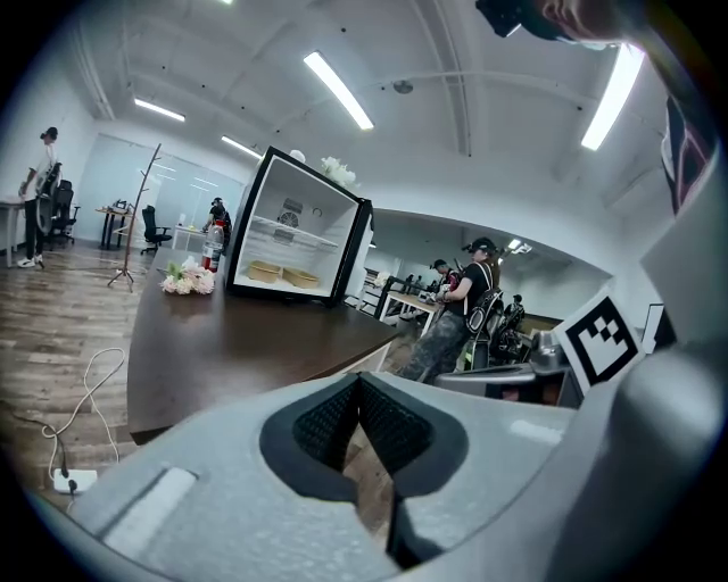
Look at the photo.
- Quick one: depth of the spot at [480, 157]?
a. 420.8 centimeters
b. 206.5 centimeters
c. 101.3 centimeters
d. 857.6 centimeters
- b
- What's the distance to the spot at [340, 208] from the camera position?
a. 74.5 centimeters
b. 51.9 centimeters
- a
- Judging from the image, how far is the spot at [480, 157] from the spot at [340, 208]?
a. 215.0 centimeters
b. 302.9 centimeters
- b
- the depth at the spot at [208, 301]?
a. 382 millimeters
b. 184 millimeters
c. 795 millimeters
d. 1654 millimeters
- a
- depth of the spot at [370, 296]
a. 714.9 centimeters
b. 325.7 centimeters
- b
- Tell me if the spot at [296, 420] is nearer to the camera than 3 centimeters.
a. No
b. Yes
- a
